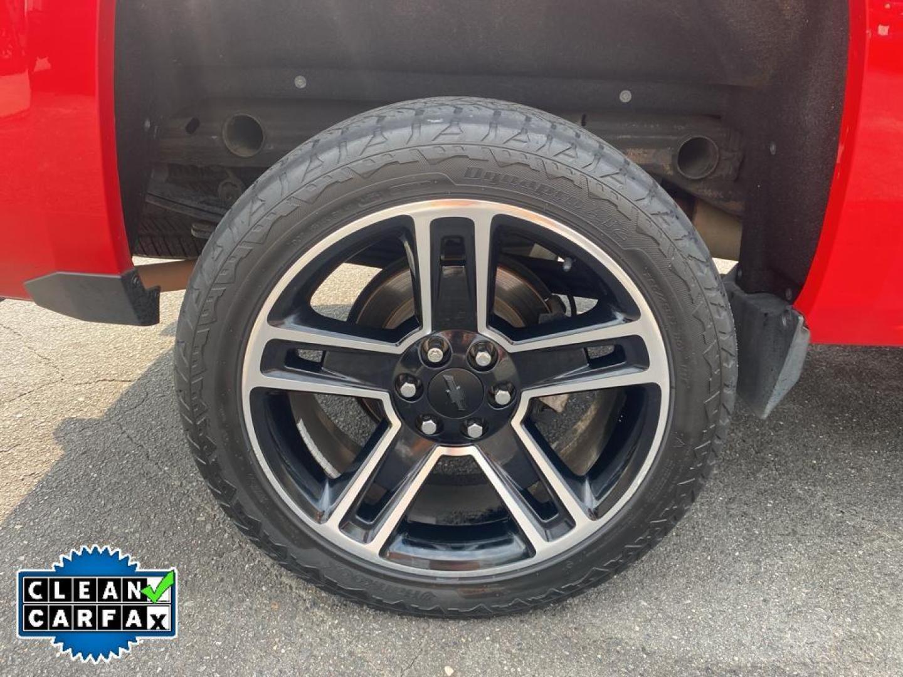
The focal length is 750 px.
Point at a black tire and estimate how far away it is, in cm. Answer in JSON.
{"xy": [455, 170], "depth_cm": 101.8}
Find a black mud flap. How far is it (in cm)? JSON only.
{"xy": [765, 346], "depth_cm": 120.0}
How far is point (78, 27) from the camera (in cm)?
98.2
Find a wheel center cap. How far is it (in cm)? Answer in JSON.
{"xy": [455, 393], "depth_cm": 113.0}
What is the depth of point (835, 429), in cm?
164.3
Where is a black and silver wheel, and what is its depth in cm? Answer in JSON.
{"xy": [456, 361], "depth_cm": 112.4}
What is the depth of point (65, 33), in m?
0.979
